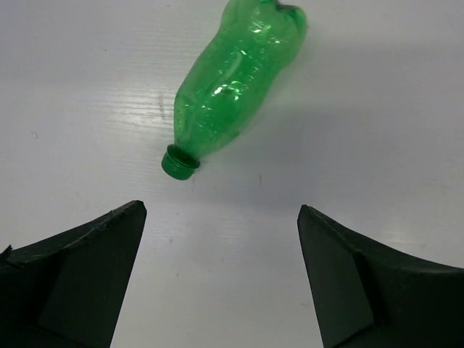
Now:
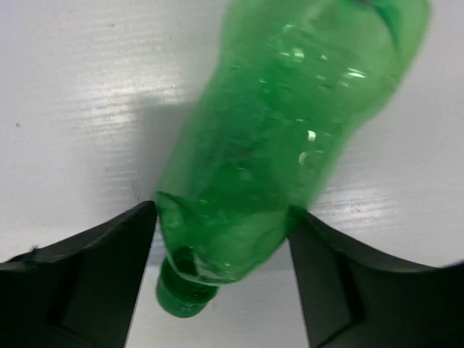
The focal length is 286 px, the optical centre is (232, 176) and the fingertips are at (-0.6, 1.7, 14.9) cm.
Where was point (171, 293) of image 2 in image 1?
[170, 155]
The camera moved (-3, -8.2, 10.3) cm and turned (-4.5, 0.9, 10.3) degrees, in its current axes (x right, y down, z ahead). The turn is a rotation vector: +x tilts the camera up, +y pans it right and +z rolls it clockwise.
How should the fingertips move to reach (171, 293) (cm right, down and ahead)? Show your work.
In image 1: (170, 155)
Lens distortion: small
Corrected for the turn = (170, 155) rotated by (4.5, -0.9, -10.3) degrees = (160, 144)
Disparity in y = 144 - 293 = -149 px
Pixels from centre = 144 - 176 = -32 px
Depth = (focal length * move down - pixels from centre * move ahead) / disparity = (286 * (-8.2) - (-32) * 10.3) / (-149) = (-2345.2 - (-329.6)) / (-149) = -2015.6 / (-149) = 13.5 cm
Right of the camera = (x - centre x) * depth / focal length = (171 - 232) * 13.5 / 286 = -2.9 cm
Down from the camera = (y - centre y) * depth / focal length = (293 - 176) * 13.5 / 286 = 5.5 cm
From the fingertips = (right, down, depth) - fingertips = (-2.9, 5.5, 13.5) - (-0.6, 1.7, 14.9) = (-2.3, 3.8, -1.4) cm
Between the fingers? maybe
